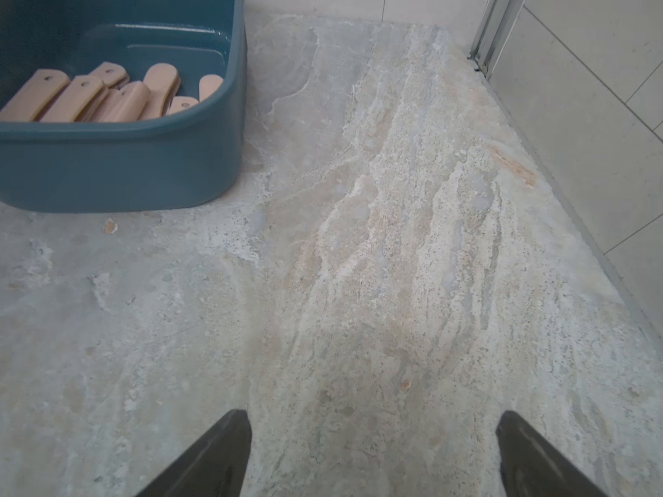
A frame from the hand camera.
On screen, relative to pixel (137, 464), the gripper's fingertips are higher.
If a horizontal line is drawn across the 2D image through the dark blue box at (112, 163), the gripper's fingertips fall below it.
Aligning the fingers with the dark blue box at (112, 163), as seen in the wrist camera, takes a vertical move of 6.7 centimetres up.
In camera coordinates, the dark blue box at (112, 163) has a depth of 14.2 centimetres.
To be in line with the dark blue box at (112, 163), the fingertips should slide 13.2 centimetres to the left.
